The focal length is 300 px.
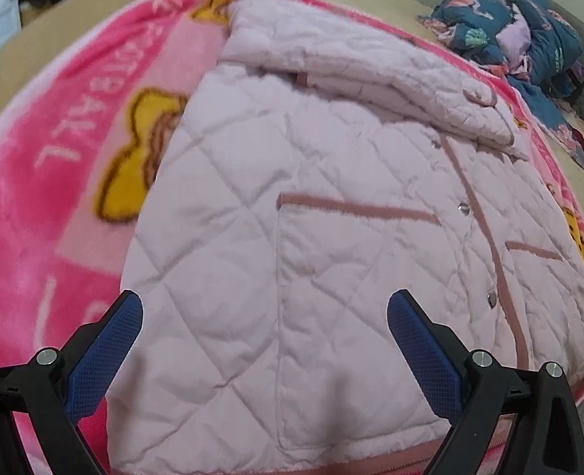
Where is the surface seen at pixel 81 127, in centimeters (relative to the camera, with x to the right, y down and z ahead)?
(-19.8, -10.1, 22.0)

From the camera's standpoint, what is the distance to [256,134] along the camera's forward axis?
0.234 meters

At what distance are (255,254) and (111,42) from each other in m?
0.367

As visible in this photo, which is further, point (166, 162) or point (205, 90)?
point (205, 90)

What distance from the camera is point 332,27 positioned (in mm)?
323

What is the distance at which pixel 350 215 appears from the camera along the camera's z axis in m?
0.214

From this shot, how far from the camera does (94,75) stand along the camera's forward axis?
0.851 ft

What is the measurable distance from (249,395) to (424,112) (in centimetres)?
35.8

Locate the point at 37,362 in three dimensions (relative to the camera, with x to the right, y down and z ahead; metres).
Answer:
(-0.067, 0.037, 0.055)

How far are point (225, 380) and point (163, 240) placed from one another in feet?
0.292

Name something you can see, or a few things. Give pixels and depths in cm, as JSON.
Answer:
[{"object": "pink bear-print blanket", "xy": [18, 193], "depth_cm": 16.7}, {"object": "pale pink quilted jacket", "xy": [312, 204], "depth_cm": 21.2}]

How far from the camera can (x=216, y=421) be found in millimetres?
131

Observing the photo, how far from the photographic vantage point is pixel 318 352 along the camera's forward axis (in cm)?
16.1

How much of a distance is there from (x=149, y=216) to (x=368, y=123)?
23.8 cm

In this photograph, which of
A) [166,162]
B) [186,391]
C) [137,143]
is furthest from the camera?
[137,143]

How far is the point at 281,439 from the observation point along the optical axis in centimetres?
13.7

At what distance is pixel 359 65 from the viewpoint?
28.4 cm

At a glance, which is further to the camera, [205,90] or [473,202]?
[473,202]
